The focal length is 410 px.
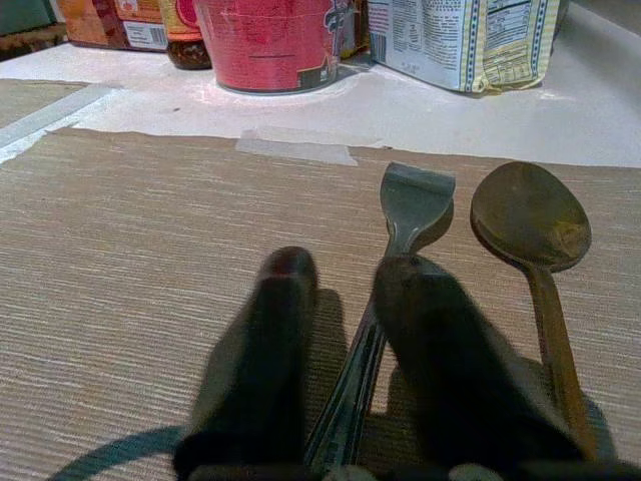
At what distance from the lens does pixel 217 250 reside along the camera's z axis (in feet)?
0.478

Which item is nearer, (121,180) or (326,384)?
(326,384)

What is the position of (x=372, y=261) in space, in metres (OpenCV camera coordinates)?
(0.018, 0.008, 0.138)

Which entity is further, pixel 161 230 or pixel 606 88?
pixel 606 88

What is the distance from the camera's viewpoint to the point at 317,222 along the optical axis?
0.518ft

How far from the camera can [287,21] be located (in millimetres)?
267

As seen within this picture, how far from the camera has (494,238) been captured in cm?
14.0

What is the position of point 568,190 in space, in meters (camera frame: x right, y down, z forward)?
(0.099, -0.019, 0.159)

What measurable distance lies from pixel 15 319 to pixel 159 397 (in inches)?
2.28

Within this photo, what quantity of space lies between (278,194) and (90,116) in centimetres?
17.5

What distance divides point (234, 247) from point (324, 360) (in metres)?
0.058

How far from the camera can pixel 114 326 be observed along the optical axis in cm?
11.8

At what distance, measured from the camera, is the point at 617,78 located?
0.265 metres

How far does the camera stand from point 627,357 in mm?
103

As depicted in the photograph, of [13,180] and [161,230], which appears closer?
[161,230]

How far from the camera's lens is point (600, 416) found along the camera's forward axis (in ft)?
0.298

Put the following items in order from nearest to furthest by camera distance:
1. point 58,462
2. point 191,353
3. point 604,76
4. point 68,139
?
point 58,462 < point 191,353 < point 68,139 < point 604,76

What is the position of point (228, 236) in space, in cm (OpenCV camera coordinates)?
(-3.4, 0.0, 15.2)

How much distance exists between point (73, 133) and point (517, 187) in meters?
0.246

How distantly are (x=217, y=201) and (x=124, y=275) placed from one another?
52 mm

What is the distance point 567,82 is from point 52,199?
1.101ft

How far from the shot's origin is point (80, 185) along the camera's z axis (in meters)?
0.188

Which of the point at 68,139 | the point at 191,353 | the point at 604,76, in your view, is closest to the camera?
the point at 191,353
